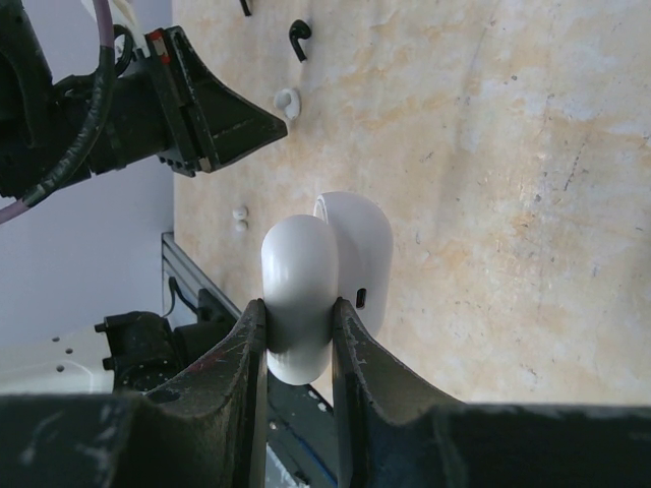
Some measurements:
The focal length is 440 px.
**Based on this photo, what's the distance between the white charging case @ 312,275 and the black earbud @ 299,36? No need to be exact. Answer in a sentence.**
The distance of the white charging case @ 312,275 from the black earbud @ 299,36 is about 0.29 meters.

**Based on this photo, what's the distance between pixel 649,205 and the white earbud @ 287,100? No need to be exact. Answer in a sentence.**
The distance of pixel 649,205 from the white earbud @ 287,100 is about 0.29 meters.

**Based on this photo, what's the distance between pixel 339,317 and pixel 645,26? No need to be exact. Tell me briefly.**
The distance of pixel 339,317 from pixel 645,26 is about 0.17 meters.

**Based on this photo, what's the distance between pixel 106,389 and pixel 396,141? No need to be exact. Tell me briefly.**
The distance of pixel 106,389 from pixel 396,141 is about 0.38 meters.

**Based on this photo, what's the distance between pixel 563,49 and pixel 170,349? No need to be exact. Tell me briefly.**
The distance of pixel 563,49 from pixel 170,349 is about 0.45 meters.

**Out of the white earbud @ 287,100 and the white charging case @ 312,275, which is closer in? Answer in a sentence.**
In this photo, of the white earbud @ 287,100 and the white charging case @ 312,275, the one closer to the camera is the white charging case.

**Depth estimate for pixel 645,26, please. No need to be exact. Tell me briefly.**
The range from the camera to pixel 645,26 is 0.17 meters.

